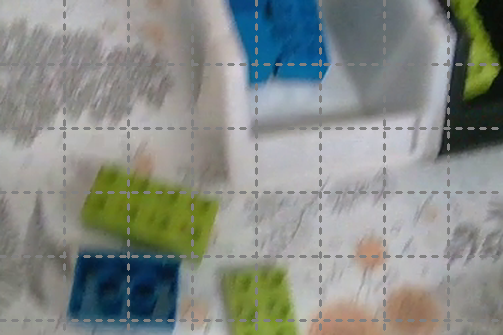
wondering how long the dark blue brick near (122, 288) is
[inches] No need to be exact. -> 2
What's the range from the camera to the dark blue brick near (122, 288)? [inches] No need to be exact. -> 10
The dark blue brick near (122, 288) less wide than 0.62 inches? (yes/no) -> no
